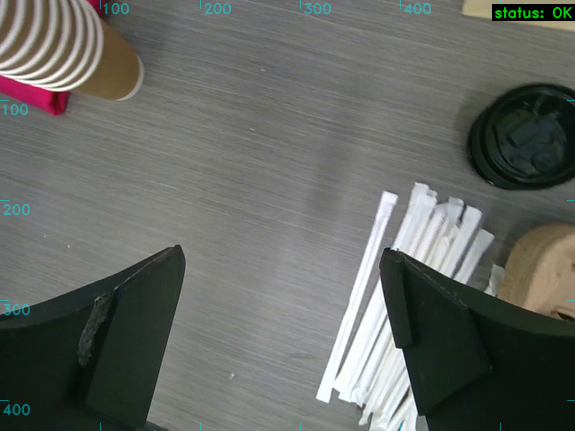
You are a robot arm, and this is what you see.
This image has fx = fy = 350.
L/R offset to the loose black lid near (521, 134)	Right: 21 cm.
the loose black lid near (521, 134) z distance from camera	31 cm.
